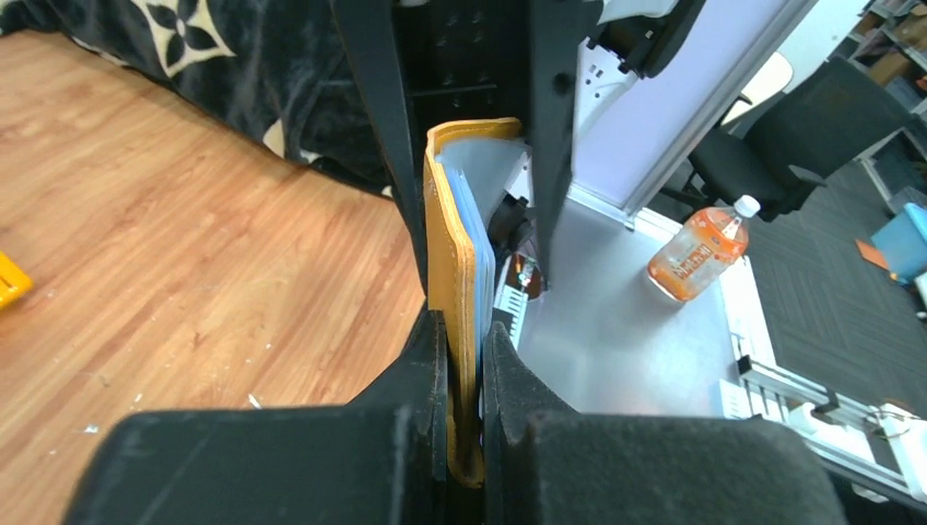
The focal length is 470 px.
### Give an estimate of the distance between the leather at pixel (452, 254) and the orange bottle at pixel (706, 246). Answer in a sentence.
The direct distance between the leather at pixel (452, 254) and the orange bottle at pixel (706, 246) works out to 28.3 inches.

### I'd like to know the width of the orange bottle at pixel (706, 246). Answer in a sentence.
For the orange bottle at pixel (706, 246), the width is 3.7 inches.

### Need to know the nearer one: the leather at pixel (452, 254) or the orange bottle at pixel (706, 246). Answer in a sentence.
For the leather at pixel (452, 254) versus the orange bottle at pixel (706, 246), closer to the camera is the leather.

